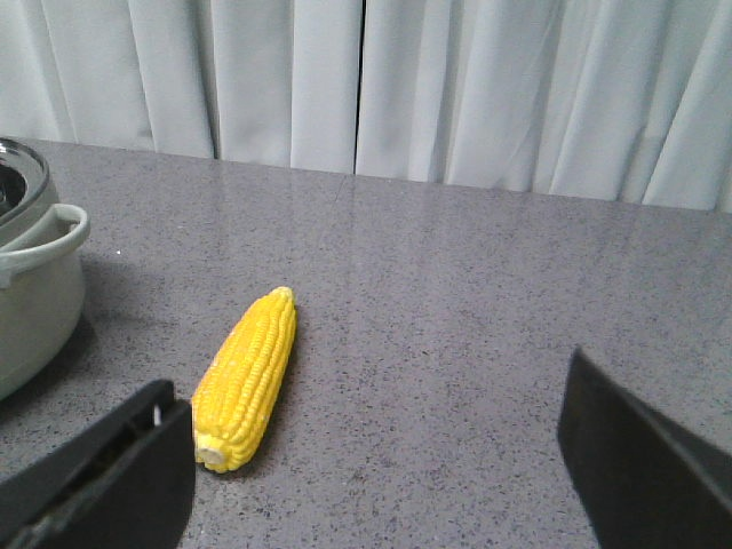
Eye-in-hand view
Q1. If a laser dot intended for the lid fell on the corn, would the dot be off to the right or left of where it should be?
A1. right

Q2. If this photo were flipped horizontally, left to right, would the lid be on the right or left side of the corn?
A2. right

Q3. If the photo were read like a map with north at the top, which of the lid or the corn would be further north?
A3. the lid

